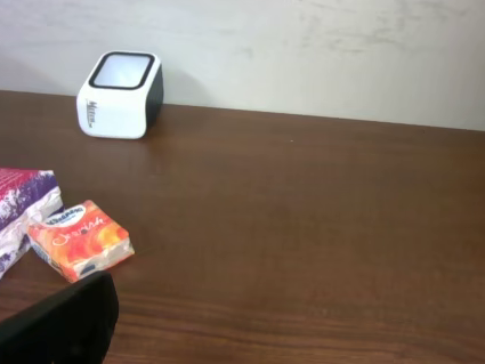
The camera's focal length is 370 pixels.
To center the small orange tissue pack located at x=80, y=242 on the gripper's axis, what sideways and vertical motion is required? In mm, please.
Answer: 178 to the left and 114 down
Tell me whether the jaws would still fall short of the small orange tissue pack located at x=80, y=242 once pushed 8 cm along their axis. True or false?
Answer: true
